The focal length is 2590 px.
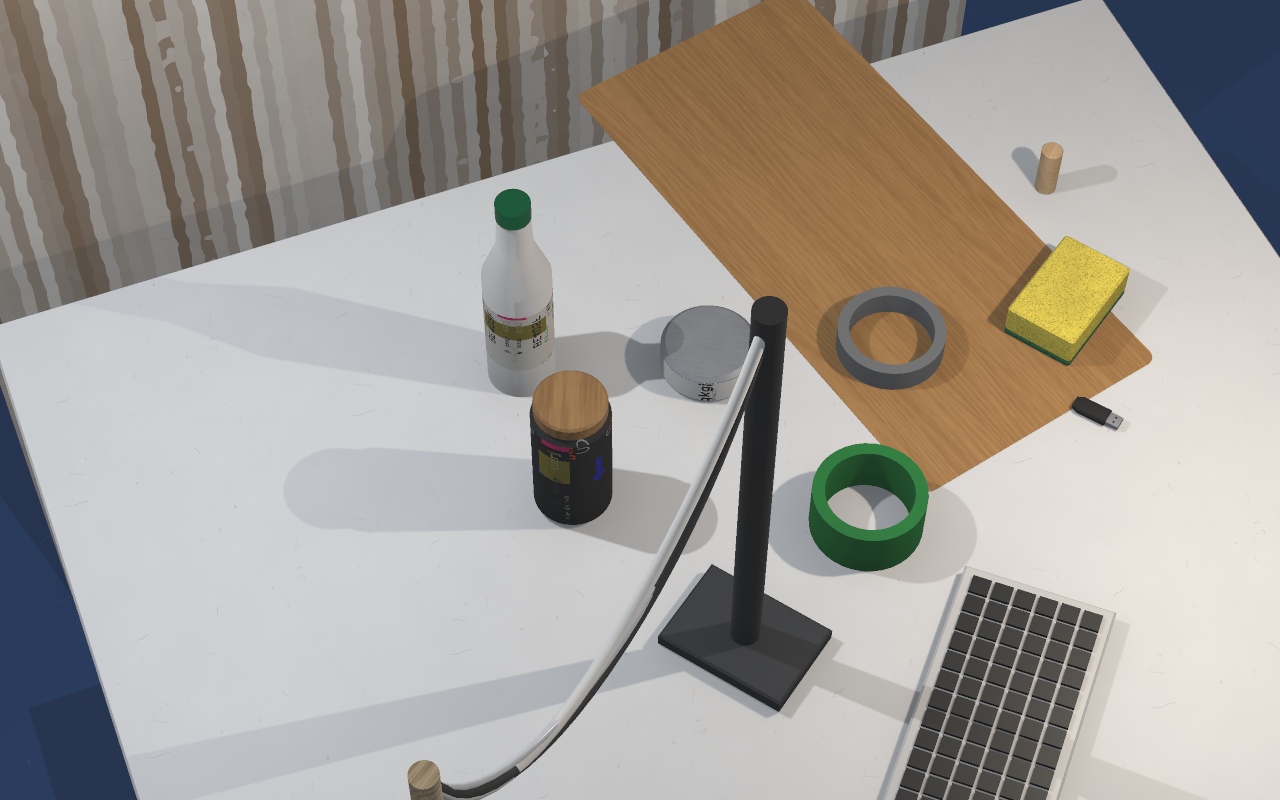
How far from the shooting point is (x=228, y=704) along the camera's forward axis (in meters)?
2.10

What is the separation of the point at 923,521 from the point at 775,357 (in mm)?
421

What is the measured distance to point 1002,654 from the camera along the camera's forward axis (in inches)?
82.90

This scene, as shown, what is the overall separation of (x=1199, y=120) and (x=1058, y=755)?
5.724 feet

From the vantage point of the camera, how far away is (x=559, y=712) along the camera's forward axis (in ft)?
5.84

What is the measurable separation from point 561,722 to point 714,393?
0.54 m

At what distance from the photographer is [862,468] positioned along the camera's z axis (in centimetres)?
219.9

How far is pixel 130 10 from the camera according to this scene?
7.996ft

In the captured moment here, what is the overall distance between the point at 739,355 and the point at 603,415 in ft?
0.69

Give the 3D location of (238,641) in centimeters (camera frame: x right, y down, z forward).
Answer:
(-33.0, 19.9, 212.9)

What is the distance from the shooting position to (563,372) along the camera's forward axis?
83.15 inches

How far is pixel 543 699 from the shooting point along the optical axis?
2.10 meters

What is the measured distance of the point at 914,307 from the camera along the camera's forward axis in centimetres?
230.9

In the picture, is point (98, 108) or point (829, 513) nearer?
point (829, 513)

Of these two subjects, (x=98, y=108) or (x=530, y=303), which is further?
(x=98, y=108)

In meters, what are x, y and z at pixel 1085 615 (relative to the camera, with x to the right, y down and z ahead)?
(0.366, 0.177, 2.127)

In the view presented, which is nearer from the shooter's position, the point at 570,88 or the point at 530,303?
the point at 530,303

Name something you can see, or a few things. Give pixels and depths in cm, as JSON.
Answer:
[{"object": "USB stick", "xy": [1096, 412], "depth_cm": 225.4}, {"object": "sponge", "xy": [1066, 300], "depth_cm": 229.0}]
